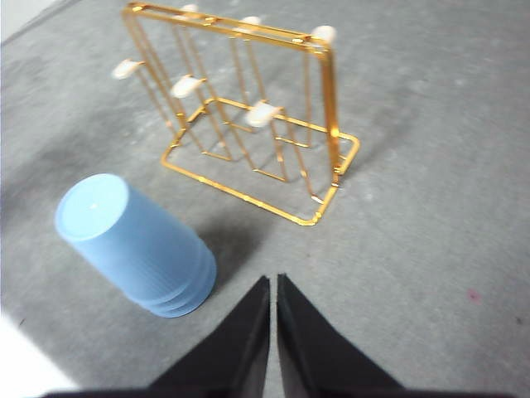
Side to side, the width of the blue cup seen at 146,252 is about 2.8 inches.
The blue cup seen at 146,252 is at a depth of 11.6 inches.
